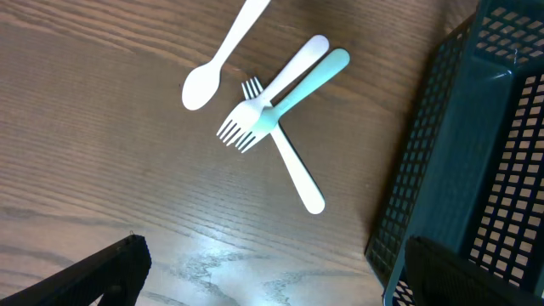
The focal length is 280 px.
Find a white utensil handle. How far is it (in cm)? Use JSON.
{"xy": [307, 187], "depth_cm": 30.5}
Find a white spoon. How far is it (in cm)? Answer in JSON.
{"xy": [201, 85], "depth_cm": 29.5}
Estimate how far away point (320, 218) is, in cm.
30.7
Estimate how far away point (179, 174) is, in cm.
29.8
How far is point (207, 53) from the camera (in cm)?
29.8
